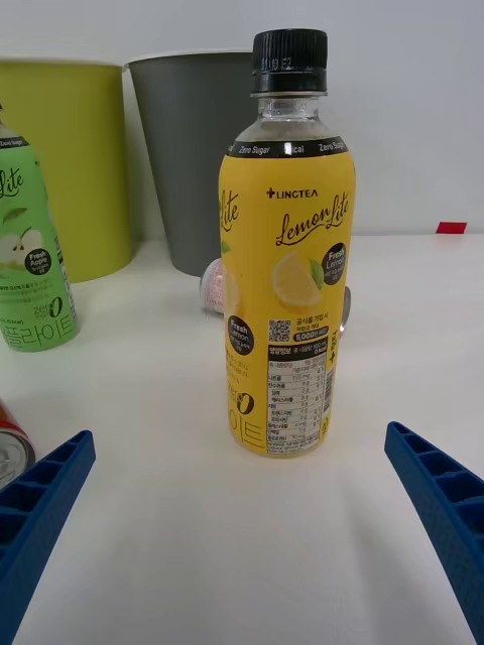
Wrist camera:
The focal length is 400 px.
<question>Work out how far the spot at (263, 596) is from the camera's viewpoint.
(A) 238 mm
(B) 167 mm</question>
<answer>(B)</answer>
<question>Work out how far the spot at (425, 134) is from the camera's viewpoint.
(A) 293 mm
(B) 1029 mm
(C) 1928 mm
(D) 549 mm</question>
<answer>(D)</answer>
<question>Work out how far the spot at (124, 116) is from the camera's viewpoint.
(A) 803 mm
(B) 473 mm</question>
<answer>(B)</answer>
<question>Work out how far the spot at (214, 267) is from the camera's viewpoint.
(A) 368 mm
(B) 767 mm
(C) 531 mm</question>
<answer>(A)</answer>
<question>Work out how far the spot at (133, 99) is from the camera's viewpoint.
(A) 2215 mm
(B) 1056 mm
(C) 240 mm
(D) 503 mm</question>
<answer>(D)</answer>
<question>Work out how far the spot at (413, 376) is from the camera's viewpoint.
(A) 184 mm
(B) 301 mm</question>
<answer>(B)</answer>
